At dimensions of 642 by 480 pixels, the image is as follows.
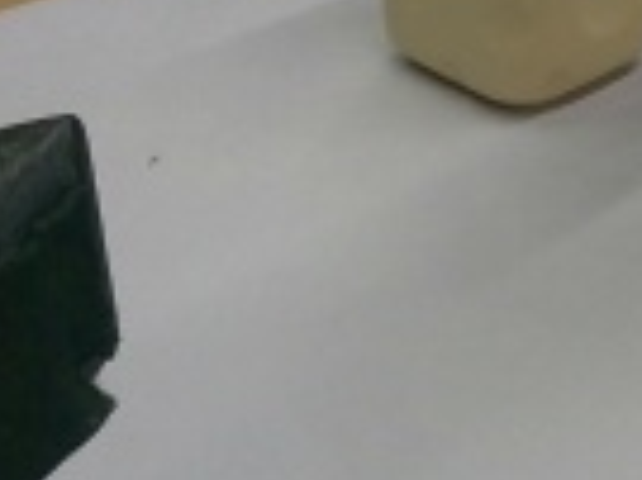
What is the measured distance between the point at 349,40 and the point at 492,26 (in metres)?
0.090

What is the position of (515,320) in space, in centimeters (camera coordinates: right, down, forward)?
(5.2, 2.2, 27.0)

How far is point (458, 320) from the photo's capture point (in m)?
0.273

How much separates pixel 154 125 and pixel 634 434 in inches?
8.12

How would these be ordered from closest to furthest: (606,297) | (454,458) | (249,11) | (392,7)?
1. (454,458)
2. (606,297)
3. (392,7)
4. (249,11)

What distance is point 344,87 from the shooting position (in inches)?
15.03

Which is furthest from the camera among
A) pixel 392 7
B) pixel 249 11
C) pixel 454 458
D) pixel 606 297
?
pixel 249 11

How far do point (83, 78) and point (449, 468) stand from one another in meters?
0.234

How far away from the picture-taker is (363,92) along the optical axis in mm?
378

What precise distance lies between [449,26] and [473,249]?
0.092 m

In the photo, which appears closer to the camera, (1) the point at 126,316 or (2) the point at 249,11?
(1) the point at 126,316

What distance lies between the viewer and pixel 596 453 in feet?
0.757

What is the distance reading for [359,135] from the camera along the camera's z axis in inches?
13.93

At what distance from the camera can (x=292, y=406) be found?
0.255 metres

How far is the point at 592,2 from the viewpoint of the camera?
0.334 meters

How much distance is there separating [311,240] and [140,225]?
5.2 centimetres

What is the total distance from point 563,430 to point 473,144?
12.9 centimetres

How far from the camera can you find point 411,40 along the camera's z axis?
14.57 inches

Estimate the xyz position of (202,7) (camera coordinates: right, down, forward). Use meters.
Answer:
(-0.048, -0.099, 0.452)

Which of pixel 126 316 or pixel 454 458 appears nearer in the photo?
pixel 454 458

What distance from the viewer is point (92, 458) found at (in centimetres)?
24.8

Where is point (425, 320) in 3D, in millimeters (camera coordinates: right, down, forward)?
(29, 21, 274)
